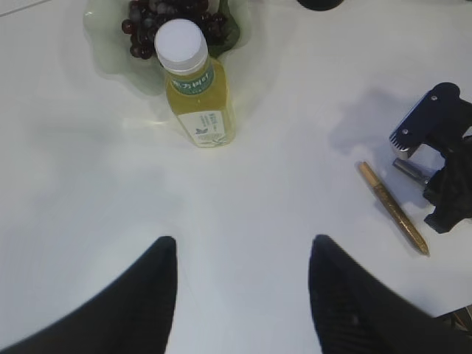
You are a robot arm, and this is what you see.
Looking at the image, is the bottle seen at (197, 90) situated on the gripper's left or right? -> left
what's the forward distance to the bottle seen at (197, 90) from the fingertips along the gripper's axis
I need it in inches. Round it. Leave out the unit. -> 9
